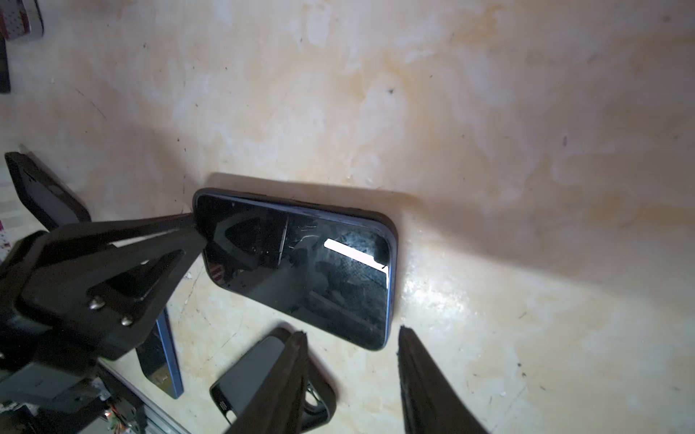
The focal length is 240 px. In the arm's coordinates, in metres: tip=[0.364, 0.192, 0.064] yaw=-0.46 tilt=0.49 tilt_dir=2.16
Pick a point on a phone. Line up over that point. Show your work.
Phone: pixel (307, 258)
Going straight down, the gripper lands at: (382, 292)
Error right in the picture ≈ -0.047 m
Error up in the picture ≈ 0.011 m
Picture right, in the arm's axes = (cos(yaw), sin(yaw)) = (cos(-0.46), sin(-0.46)) = (0.896, -0.444)
Picture up, in the arm's axes = (-sin(yaw), cos(yaw)) = (0.444, 0.896)
Move = error right × picture right + error up × picture up = -0.047 × (0.896, -0.444) + 0.011 × (0.444, 0.896) = (-0.037, 0.031) m
Goal = tip + move = (0.364, 0.192) + (-0.037, 0.031) = (0.327, 0.223) m
Length of the move = √((-0.037)² + 0.031²) = 0.048 m
Lined up before moving (within 0.02 m)? 0.048 ≥ 0.02, so no
